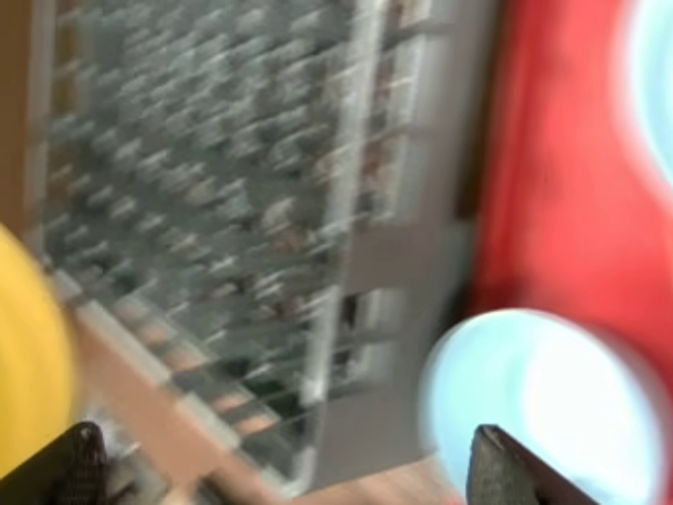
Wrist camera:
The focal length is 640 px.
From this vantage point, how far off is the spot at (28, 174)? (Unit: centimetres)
79.3 cm
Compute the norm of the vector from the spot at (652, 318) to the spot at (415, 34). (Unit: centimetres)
17.7 cm
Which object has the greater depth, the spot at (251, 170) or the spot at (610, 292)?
the spot at (251, 170)
